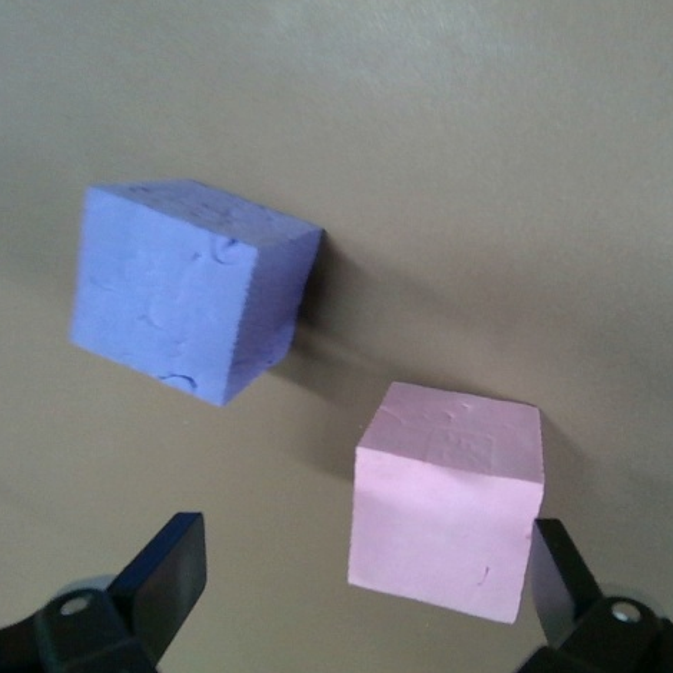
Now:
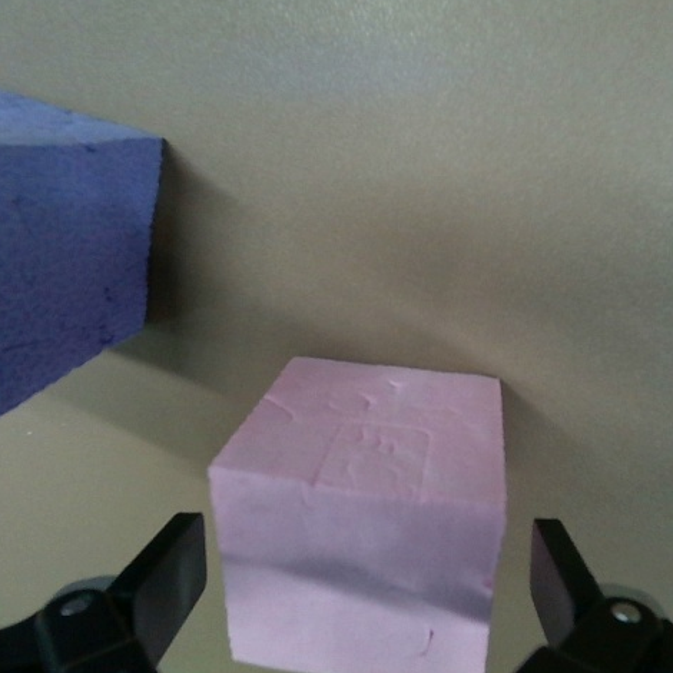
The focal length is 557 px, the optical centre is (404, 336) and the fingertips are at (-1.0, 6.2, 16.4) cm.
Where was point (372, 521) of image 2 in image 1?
[457, 488]
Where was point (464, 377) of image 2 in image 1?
[514, 404]
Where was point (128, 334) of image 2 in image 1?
[279, 357]
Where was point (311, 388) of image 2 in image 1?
[409, 404]
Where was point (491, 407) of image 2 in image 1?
[533, 425]
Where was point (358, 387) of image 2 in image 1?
[441, 406]
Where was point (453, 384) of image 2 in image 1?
[506, 408]
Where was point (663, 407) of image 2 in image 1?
[655, 436]
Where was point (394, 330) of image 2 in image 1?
[465, 368]
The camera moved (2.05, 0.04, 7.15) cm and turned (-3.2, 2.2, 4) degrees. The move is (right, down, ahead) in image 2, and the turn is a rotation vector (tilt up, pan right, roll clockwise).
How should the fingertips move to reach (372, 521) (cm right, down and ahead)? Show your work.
Same point in image 1: (457, 488)
Lens distortion: small
Without the rotation = (457, 488) rotated by (3.2, -2.2, -4) degrees = (444, 451)
Parallax in x = 444 - 372 = 72 px
Pixels from centre = 444 - 404 = 40 px
Depth = (focal length · move right - pixels from centre · move ahead) / parallax = (557 · 2.05 - 40 · 7.15) / 72 = (1141.85 - 286) / 72 = 855.85 / 72 = 11.9 cm
Right of the camera = (x - centre x) · depth / focal length = (372 - 404) · 11.9 / 557 = -0.7 cm
Down from the camera = (y - centre y) · depth / focal length = (521 - 336) · 11.9 / 557 = 4.0 cm
Offset = (right, down, depth) - fingertips = (-0.7, 4.0, 11.9) - (-1.0, 6.2, 16.4) = (0.3, -2.2, -4.5) cm
Is that point where the fingertips would close? no
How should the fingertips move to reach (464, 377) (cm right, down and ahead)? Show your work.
Same point in image 1: (514, 404)
Lens distortion: small
Without the rotation = (514, 404) rotated by (3.2, -2.2, -4) degrees = (495, 365)
Parallax in x = 495 - 464 = 31 px
Pixels from centre = 495 - 404 = 91 px
Depth = (focal length · move right - pixels from centre · move ahead) / parallax = (557 · 2.05 - 91 · 7.15) / 31 = (1141.85 - 650.65) / 31 = 491.2 / 31 = 15.8 cm
Right of the camera = (x - centre x) · depth / focal length = (464 - 404) · 15.8 / 557 = 1.7 cm
Down from the camera = (y - centre y) · depth / focal length = (377 - 336) · 15.8 / 557 = 1.2 cm
Offset = (right, down, depth) - fingertips = (1.7, 1.2, 15.8) - (-1.0, 6.2, 16.4) = (2.7, -5.0, -0.6) cm
Is that point where the fingertips would close? no
